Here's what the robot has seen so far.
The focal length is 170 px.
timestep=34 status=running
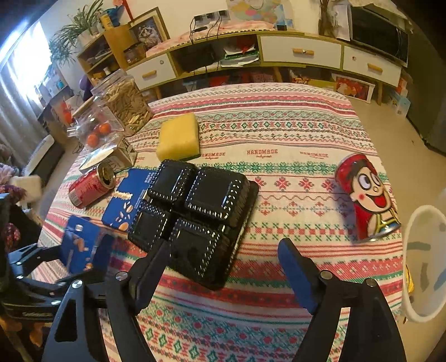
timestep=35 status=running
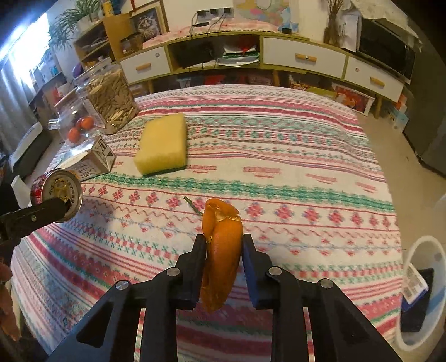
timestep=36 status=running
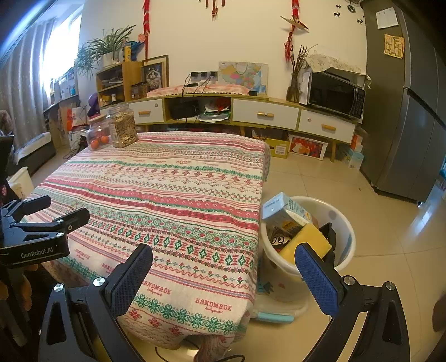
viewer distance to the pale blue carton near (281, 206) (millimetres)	257
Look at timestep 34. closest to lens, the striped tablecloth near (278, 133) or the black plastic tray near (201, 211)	black plastic tray
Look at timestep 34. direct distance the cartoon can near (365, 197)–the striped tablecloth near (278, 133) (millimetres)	156
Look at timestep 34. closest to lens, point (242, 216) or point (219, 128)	point (242, 216)
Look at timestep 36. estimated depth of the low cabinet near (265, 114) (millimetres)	1076
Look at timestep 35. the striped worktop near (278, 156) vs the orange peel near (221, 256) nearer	orange peel
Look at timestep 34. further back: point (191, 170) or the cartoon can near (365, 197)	point (191, 170)
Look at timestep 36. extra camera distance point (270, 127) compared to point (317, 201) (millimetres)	815
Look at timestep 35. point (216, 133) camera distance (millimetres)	225
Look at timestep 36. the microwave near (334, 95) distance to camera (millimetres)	826
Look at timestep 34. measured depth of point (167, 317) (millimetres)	132
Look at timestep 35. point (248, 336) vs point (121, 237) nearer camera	point (248, 336)
